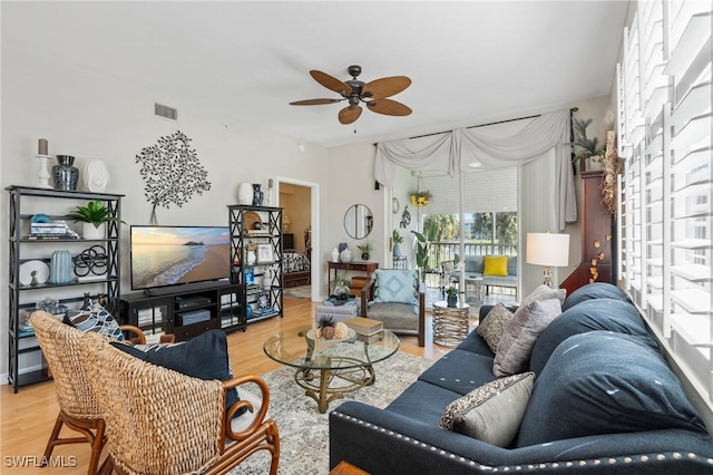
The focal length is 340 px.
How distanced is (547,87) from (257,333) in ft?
14.9

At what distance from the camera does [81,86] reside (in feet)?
11.3

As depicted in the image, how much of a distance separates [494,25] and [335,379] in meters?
3.15

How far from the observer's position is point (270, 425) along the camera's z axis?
1597 mm

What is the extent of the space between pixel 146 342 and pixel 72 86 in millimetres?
2682

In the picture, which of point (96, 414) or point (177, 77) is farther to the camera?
point (177, 77)

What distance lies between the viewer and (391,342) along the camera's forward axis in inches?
108

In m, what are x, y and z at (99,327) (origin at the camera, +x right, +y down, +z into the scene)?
(-1.59, 0.56, 2.13)

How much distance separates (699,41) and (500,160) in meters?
4.04

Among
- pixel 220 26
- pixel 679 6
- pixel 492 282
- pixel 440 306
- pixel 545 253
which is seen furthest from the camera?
pixel 492 282

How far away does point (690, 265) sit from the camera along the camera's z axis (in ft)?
3.47

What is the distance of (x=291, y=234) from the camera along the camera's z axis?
9.99 m

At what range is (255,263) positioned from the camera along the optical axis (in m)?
4.97

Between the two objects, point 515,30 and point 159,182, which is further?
point 159,182

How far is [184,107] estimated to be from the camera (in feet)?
14.1

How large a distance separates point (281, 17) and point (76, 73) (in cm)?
234

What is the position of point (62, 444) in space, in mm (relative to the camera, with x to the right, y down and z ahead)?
(-1656, 1166, 1938)

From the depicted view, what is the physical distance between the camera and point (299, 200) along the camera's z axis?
10133mm

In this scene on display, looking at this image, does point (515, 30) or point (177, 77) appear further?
point (177, 77)

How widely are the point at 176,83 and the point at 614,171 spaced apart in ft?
14.2

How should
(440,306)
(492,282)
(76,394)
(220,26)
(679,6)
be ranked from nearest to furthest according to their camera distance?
(679,6)
(76,394)
(220,26)
(440,306)
(492,282)

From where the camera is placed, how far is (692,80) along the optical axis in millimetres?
988

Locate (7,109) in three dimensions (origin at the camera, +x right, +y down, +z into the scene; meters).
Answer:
(-3.07, -1.12, 3.02)
